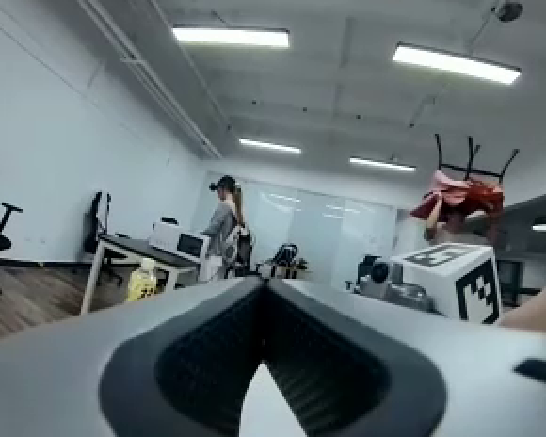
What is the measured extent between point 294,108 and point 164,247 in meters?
4.214

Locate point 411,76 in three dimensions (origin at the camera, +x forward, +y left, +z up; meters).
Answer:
(3.608, -2.092, 2.016)

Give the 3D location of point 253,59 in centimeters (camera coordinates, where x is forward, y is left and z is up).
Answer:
(401.2, 31.1, 250.8)

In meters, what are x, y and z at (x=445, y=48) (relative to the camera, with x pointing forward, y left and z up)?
(2.813, -2.208, 2.016)

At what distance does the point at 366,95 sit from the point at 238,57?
7.538 feet

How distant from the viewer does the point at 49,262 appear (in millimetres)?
3125

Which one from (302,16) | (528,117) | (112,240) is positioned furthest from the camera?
(528,117)

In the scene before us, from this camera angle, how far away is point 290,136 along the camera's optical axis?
631.2cm

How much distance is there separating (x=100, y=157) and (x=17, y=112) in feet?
4.697

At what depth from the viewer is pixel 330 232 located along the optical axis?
19.998 feet

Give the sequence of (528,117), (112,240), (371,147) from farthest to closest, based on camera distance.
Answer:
(371,147), (528,117), (112,240)

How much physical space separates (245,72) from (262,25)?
1.356 metres

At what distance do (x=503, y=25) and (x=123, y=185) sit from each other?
555.4 centimetres

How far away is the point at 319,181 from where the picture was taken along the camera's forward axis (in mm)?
6195

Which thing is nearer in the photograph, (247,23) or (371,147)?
(247,23)

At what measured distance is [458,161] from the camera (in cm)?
618.8

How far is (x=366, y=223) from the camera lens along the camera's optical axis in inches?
239.35

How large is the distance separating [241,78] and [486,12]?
392.8 centimetres

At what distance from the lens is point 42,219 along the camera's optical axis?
2867 mm

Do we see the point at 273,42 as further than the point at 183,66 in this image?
No

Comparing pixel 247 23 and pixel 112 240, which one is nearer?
pixel 112 240

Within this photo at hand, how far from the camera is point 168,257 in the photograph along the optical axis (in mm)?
2474

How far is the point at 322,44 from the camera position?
11.036ft
